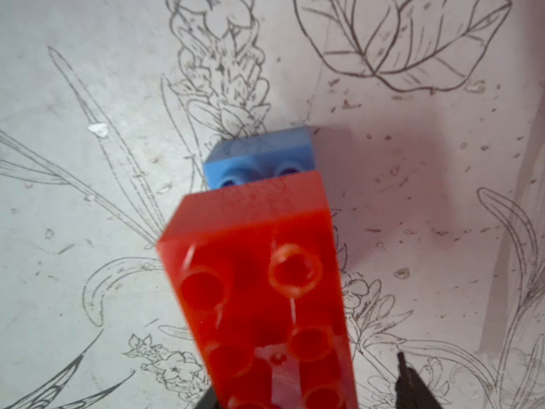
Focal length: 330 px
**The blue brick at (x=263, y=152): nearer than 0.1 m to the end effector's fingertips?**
yes

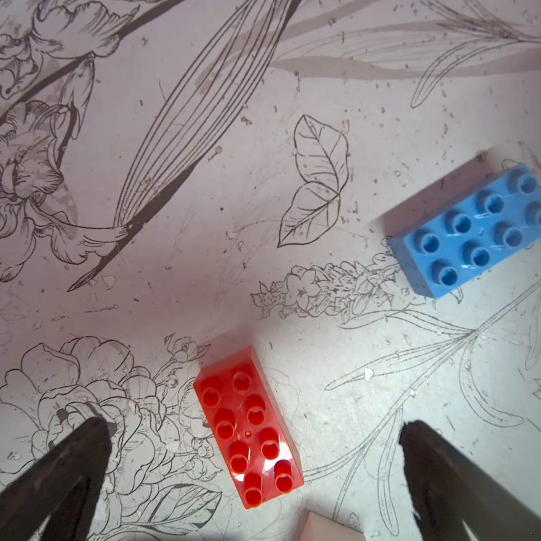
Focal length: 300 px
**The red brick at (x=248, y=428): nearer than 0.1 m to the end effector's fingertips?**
yes

